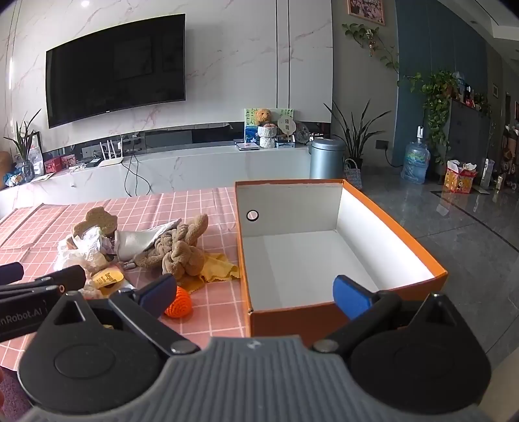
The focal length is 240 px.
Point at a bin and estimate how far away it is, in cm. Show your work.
Location: (326, 157)
Endpoints: (310, 158), (343, 159)
Apparent size = √((343 - 310)² + (159 - 158)²) = 33 px
True size ≈ 22.0 cm
Distance from the camera = focal length · true size / apparent size = 240 · 22.0 / 33 = 160.0 cm
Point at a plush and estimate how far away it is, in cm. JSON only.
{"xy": [182, 253], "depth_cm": 31.6}
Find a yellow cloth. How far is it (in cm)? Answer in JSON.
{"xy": [217, 269], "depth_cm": 36.6}
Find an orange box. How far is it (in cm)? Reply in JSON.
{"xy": [341, 253], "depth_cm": 41.2}
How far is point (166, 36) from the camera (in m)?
1.224
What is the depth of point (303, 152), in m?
1.674
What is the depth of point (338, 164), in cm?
152.6
